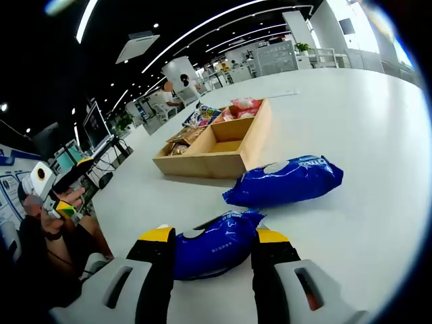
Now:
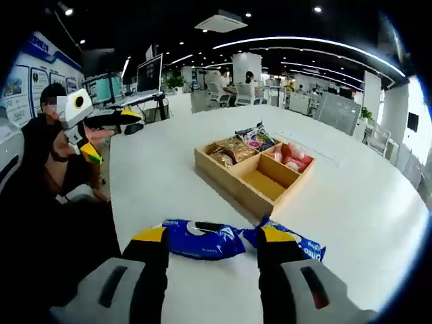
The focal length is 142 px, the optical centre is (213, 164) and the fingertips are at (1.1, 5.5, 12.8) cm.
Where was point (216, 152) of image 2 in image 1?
[172, 150]
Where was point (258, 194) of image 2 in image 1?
[218, 154]
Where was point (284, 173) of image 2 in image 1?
[241, 126]
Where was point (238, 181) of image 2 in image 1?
[196, 157]
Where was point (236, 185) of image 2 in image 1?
[198, 162]
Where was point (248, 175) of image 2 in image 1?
[210, 150]
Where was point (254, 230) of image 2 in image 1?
[236, 188]
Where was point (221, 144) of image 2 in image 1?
[172, 139]
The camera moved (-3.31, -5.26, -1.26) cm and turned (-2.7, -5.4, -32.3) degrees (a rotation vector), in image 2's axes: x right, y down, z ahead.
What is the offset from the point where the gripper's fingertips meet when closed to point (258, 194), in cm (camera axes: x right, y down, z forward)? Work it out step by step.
Same point in image 1: (218, 154)
Lens distortion: small
Corrected for the turn = (218, 154) rotated by (2.7, 5.4, 32.3) degrees = (237, 155)
Parallax in y = 155 - 194 = -39 px
Pixels from centre = 155 - 164 = -9 px
Depth = (focal length * move down - pixels from centre * move ahead) / parallax = (142 * (-5.26) - (-9) * (-1.26)) / (-39) = (-746.92 - 11.34) / (-39) = -758.26 / (-39) = 19.4 cm
Right of the camera: about 6.5 cm
Down from the camera: about 4.3 cm
From the fingertips = (right, down, depth) - fingertips = (6.5, 4.3, 19.4) - (1.1, 5.5, 12.8) = (5.4, -1.2, 6.6) cm
If I closed now, would that point be between the fingertips? no
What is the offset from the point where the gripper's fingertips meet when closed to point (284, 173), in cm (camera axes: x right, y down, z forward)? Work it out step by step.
Same point in image 1: (241, 126)
Lens distortion: small
Corrected for the turn = (241, 126) rotated by (2.7, 5.4, 32.3) degrees = (274, 143)
Parallax in y = 143 - 173 = -30 px
Pixels from centre = 143 - 164 = -21 px
Depth = (focal length * move down - pixels from centre * move ahead) / parallax = (142 * (-5.26) - (-21) * (-1.26)) / (-30) = (-746.92 - 26.46) / (-30) = -773.38 / (-30) = 25.8 cm
Right of the camera: about 14.2 cm
Down from the camera: about 1.8 cm
From the fingertips = (right, down, depth) - fingertips = (14.2, 1.8, 25.8) - (1.1, 5.5, 12.8) = (13.1, -3.7, 13.0) cm
If I closed now, would that point be between the fingertips? no
